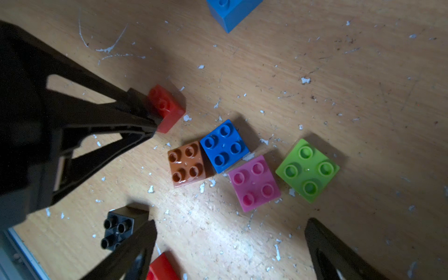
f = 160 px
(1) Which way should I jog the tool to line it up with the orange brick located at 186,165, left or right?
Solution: Left.
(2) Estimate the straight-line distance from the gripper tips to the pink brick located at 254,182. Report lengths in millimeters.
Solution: 38 mm.
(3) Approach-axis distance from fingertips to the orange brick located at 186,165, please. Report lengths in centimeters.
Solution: 4.9 cm.
